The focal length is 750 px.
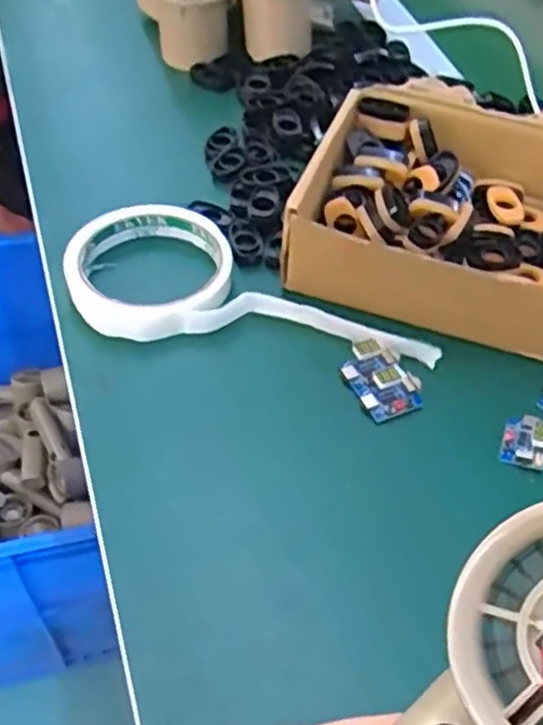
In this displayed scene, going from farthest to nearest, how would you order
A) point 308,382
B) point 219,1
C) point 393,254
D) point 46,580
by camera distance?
point 46,580, point 219,1, point 308,382, point 393,254

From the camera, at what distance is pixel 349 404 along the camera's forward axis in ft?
1.465

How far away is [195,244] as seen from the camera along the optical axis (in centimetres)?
47.3

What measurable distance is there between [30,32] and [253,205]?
0.297 metres

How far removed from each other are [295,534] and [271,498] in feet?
0.095

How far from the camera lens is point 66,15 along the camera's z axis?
67.7 centimetres

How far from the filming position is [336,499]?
46.4 centimetres

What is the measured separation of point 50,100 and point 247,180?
20.8 cm

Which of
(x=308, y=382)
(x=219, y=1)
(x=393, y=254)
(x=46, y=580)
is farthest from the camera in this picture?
(x=46, y=580)

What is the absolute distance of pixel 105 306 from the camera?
0.419m

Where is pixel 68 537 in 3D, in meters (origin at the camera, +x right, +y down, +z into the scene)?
(-0.199, 0.173, 0.738)

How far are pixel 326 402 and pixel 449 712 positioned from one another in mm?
293

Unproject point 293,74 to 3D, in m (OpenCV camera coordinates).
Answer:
(0.017, -0.208, 0.578)

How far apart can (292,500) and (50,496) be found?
63.9 centimetres

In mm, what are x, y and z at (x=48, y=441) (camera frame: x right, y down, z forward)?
(-310, 112, 1061)

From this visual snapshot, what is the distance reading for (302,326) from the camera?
0.431 meters

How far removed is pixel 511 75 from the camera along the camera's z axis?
22.85 inches

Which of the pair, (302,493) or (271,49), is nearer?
(302,493)

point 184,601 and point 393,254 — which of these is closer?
point 393,254

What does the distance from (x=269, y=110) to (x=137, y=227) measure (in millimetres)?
145

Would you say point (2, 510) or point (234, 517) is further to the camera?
point (2, 510)

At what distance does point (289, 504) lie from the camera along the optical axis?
0.467 meters

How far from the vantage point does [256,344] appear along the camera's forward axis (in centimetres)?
43.2
